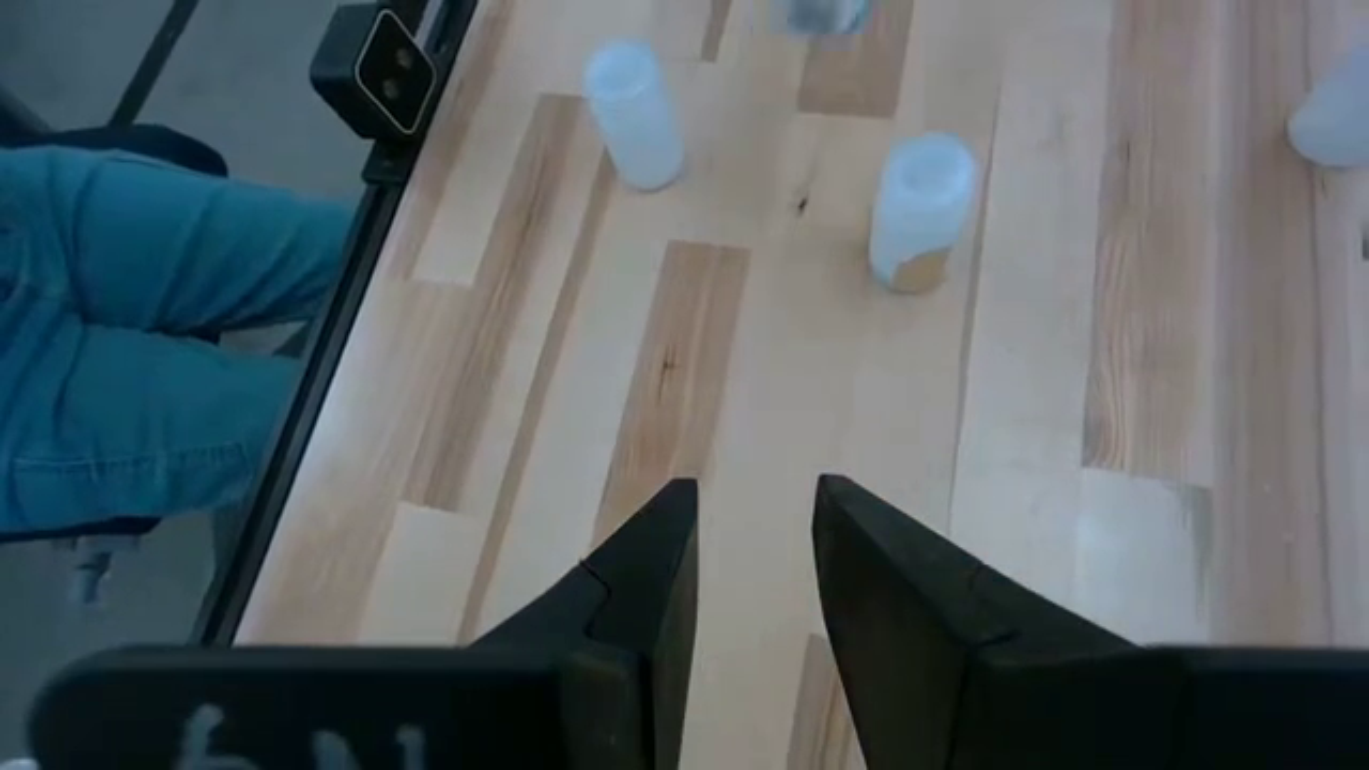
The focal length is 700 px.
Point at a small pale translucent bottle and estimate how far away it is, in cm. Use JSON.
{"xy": [925, 202], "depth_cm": 23.5}
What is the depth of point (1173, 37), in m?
0.31
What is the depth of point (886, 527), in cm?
8.6
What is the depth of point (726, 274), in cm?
30.4
